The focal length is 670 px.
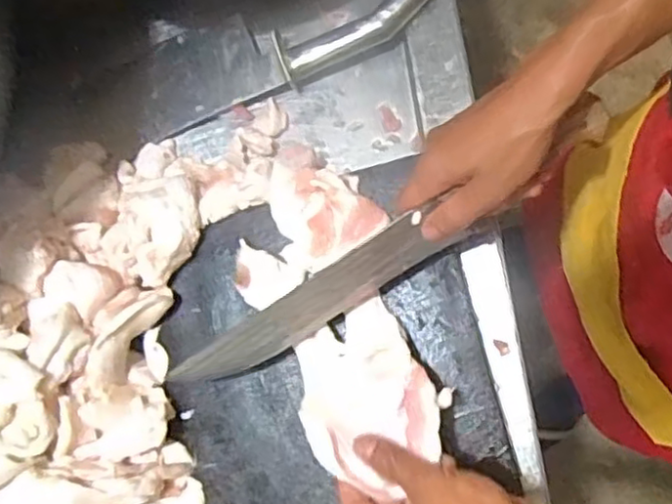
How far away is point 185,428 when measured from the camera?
53.6cm

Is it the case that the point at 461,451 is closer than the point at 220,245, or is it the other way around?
the point at 461,451

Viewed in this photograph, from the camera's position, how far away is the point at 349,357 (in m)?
0.500

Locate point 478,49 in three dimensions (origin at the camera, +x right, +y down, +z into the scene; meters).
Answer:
(0.334, -0.477, 1.516)

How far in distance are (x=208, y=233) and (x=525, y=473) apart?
0.314 m

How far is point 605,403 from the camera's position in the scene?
81.2cm

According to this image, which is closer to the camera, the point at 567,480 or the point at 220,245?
the point at 220,245

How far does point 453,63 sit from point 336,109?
11.3 centimetres

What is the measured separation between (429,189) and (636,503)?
1.011 metres

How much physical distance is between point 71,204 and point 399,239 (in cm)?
26.7

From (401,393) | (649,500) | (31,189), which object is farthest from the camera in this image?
(649,500)

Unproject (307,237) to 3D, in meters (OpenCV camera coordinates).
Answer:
(-0.022, -0.012, 0.527)

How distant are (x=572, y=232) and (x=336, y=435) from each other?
11.94 inches

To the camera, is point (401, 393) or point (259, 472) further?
point (259, 472)

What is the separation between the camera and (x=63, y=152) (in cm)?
60.0

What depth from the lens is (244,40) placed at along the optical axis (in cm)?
59.3

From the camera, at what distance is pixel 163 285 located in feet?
1.772

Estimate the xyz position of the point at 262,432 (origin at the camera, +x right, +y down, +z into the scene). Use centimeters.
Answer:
(-5.5, 13.8, 53.0)

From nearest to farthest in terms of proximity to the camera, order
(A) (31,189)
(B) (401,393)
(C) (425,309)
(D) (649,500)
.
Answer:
1. (B) (401,393)
2. (C) (425,309)
3. (A) (31,189)
4. (D) (649,500)

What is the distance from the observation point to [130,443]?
513 mm

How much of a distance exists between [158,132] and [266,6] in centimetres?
15.5

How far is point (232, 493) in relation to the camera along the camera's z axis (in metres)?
0.524

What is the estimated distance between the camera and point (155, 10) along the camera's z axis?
61.5cm
